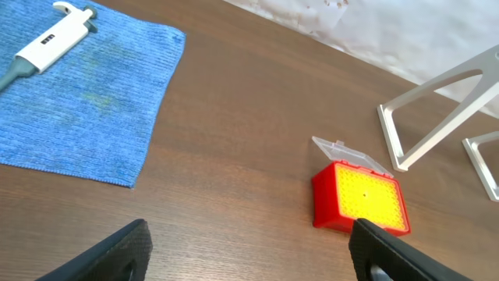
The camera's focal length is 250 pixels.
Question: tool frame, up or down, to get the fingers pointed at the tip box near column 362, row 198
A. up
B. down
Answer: B

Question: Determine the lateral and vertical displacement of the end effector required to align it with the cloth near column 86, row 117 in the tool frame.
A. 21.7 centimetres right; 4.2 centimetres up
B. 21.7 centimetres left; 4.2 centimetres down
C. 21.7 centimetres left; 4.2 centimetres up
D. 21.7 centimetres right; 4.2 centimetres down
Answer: B

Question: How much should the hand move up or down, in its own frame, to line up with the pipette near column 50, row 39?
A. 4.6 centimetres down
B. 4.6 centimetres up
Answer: B

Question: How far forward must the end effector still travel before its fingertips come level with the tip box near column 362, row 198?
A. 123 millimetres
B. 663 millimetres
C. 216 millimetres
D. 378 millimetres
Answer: C

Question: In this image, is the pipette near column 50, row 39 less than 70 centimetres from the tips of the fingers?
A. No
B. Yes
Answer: B

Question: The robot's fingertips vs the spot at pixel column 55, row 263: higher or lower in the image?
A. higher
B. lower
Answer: A

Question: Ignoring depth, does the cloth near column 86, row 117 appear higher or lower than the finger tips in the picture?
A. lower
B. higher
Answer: B

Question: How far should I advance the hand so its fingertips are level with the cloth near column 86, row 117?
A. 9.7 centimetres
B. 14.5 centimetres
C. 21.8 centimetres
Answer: C

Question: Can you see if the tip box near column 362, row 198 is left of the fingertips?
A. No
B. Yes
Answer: A

